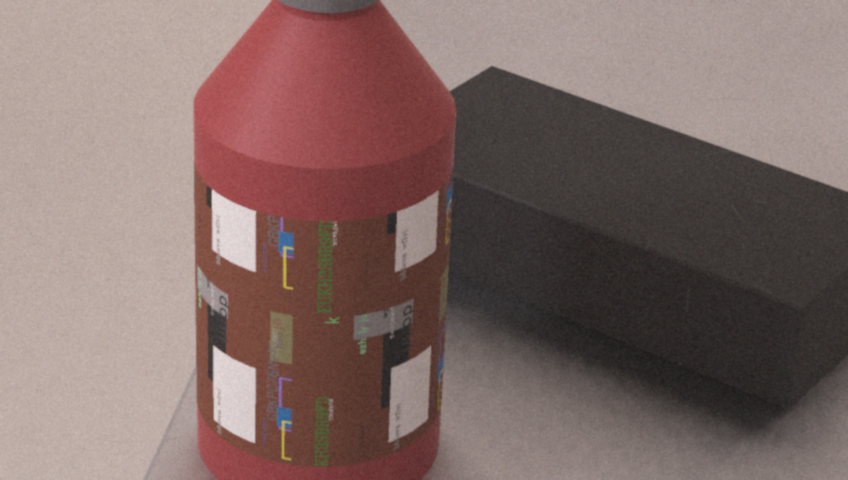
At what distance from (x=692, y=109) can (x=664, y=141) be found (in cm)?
10.0

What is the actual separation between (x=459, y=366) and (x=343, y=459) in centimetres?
8.2

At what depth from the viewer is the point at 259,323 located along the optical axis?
63.0cm

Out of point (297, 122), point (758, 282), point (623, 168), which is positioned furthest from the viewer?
point (623, 168)

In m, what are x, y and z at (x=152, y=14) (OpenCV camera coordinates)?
(-0.293, -0.243, 2.602)

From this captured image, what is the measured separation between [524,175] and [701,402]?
0.094m

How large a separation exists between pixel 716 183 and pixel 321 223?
0.183 meters

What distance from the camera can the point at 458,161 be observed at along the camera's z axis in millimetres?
757

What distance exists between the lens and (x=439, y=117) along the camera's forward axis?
0.621 m

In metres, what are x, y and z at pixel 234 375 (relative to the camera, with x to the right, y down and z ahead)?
(-0.051, 0.036, 0.644)

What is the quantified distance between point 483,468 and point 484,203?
0.337 feet

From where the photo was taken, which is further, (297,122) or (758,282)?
(758,282)

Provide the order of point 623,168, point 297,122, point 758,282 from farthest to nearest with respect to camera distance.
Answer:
point 623,168 > point 758,282 > point 297,122

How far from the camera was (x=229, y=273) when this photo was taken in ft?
2.063

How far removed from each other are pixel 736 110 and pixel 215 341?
0.291 m

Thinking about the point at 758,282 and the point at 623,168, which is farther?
the point at 623,168

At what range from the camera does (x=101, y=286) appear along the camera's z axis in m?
2.124

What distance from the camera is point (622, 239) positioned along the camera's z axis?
2.362 ft

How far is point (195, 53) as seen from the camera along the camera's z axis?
2.525 metres

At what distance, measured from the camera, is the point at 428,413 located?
663 millimetres

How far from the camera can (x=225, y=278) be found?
631mm

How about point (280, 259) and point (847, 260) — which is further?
point (847, 260)

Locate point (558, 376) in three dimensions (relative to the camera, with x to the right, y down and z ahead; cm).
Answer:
(4.0, 4.1, 71.8)
